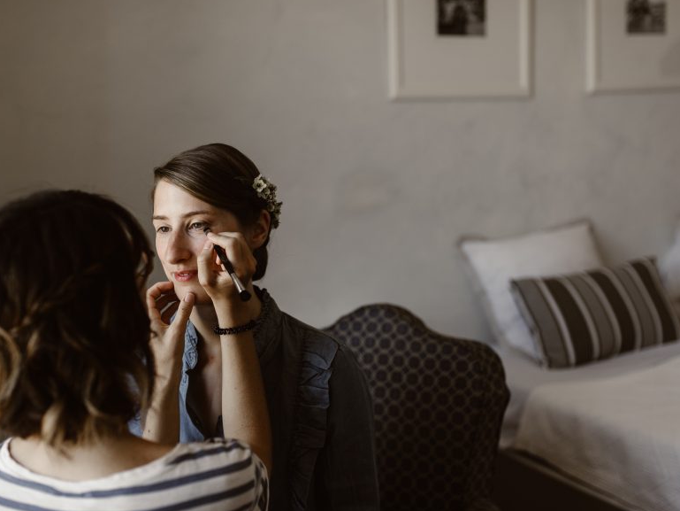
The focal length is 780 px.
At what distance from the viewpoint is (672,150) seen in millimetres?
3403

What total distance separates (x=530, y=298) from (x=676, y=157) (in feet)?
3.78

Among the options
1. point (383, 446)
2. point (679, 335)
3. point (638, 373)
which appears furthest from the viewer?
point (679, 335)

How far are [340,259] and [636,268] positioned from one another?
1.18 m

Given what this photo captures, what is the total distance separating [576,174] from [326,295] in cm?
121

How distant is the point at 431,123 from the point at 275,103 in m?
0.61

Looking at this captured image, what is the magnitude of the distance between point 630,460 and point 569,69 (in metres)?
1.60

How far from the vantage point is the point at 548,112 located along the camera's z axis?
3.06 metres

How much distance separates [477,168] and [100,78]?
140 centimetres

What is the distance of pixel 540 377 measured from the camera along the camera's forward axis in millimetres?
2611

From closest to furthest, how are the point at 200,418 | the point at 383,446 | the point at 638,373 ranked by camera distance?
the point at 200,418 < the point at 383,446 < the point at 638,373

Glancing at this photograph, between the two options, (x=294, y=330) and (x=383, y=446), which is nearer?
(x=294, y=330)

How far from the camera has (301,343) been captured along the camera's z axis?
1398mm

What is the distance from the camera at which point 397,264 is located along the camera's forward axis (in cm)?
278

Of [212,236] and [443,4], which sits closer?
[212,236]

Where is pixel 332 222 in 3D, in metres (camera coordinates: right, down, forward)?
(-0.03, -0.11, 2.62)

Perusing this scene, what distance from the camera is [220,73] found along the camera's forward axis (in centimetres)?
239

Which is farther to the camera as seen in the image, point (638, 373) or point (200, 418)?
point (638, 373)

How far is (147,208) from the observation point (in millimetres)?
2276

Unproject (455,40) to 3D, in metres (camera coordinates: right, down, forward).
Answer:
(0.41, -0.77, 2.82)

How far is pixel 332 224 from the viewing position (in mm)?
2626

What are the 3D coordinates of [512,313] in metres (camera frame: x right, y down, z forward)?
(0.62, 0.21, 2.87)

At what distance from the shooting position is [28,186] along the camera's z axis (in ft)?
7.10
